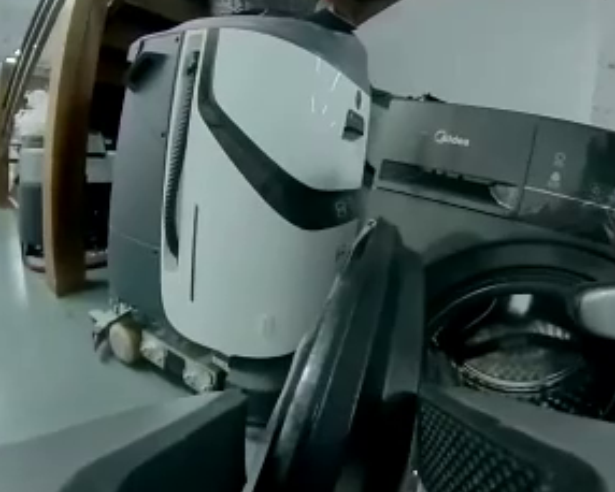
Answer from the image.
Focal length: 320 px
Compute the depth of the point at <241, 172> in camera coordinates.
Approx. 69.2 cm.
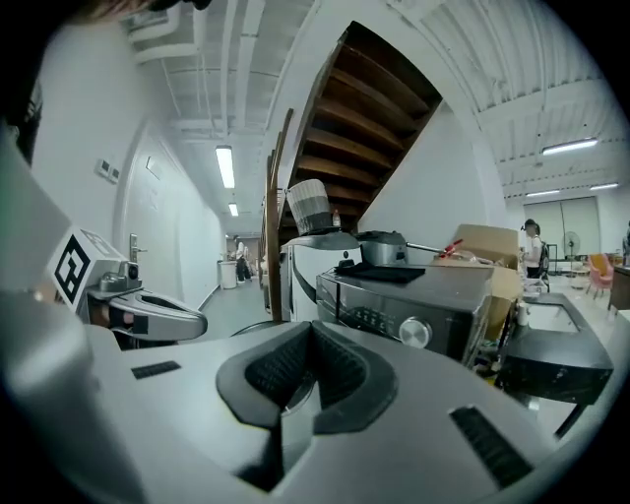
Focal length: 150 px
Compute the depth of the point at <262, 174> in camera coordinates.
Approx. 273.9 cm.
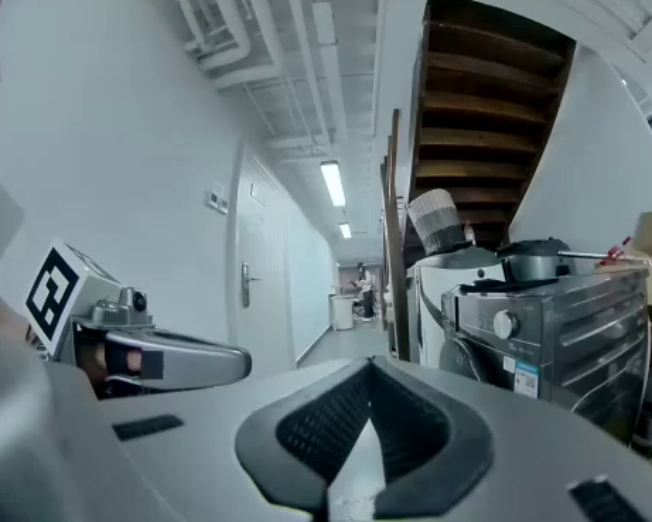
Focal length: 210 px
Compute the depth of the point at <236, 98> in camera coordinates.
Approx. 144.4 cm.
